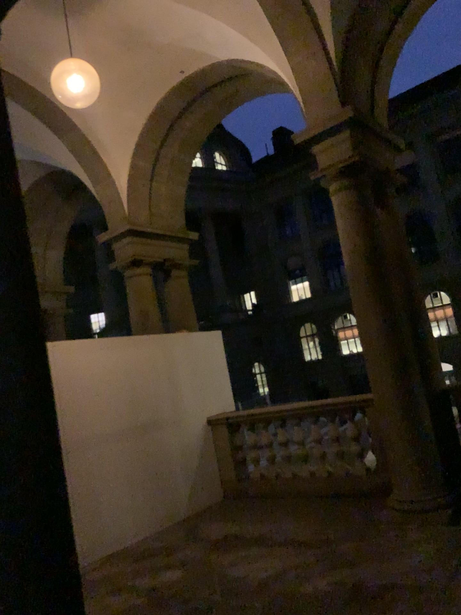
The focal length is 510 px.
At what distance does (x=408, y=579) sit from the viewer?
10.5ft

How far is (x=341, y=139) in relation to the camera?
462 cm

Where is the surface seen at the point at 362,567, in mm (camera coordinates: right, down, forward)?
(897, 1792, 3463)

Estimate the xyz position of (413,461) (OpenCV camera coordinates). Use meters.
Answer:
(1.52, 1.33, 4.26)

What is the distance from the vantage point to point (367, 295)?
4492 mm

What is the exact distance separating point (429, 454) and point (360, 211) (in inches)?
84.7

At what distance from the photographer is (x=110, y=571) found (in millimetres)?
4266

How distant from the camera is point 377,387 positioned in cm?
441

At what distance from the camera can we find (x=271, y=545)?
4.20m

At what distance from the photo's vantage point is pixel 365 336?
4.50m

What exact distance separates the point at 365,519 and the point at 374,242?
7.79ft

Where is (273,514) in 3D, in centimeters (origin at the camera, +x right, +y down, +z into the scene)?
(43, 207, 499)

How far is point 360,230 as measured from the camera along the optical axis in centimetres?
459

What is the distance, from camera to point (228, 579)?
3.70 meters
